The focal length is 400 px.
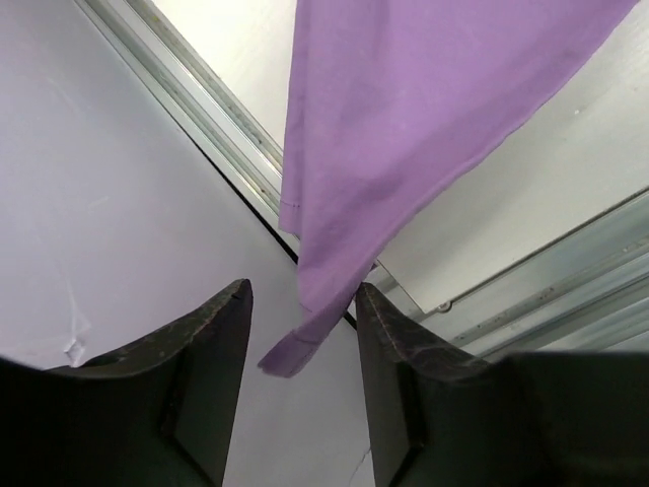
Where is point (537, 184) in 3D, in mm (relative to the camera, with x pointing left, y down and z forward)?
(-110, -31, 197)

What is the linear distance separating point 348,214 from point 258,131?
82 mm

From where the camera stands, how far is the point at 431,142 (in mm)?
196

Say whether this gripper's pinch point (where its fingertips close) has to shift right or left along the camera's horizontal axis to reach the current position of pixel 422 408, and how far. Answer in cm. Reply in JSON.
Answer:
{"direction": "right", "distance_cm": 2.0}

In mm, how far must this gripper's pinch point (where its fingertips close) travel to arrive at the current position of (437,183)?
99

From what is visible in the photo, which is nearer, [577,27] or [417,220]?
[577,27]

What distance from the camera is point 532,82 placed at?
0.179 metres

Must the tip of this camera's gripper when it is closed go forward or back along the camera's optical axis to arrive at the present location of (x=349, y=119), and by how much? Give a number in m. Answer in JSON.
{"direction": "forward", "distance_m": 0.052}

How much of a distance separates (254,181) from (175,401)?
0.207m

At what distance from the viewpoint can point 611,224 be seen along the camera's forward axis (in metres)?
0.205

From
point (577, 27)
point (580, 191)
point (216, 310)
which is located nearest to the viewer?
point (216, 310)

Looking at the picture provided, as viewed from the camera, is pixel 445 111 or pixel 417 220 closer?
pixel 445 111

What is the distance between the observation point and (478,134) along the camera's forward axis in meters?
0.192

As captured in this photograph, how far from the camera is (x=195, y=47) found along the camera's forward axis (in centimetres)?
22.3

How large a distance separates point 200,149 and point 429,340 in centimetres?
22.7

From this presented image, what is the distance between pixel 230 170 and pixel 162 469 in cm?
21.9

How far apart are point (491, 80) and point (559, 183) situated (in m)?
0.061

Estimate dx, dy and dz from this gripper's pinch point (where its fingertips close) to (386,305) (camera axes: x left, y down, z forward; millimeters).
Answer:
(-26, 0, -33)

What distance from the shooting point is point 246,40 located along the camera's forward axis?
8.36 inches

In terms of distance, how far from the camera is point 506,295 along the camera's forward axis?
0.782 feet

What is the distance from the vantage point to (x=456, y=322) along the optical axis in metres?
0.256

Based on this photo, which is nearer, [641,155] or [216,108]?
[641,155]

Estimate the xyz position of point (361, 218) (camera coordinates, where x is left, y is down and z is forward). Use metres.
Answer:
(-0.023, -0.014, 0.201)

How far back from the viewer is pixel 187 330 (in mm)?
96

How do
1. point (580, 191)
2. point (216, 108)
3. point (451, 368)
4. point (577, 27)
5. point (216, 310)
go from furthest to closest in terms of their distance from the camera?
point (216, 108) > point (580, 191) > point (577, 27) > point (216, 310) > point (451, 368)

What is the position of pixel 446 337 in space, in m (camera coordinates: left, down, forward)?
(-0.087, 0.060, 0.264)

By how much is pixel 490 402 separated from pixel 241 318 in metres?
0.103
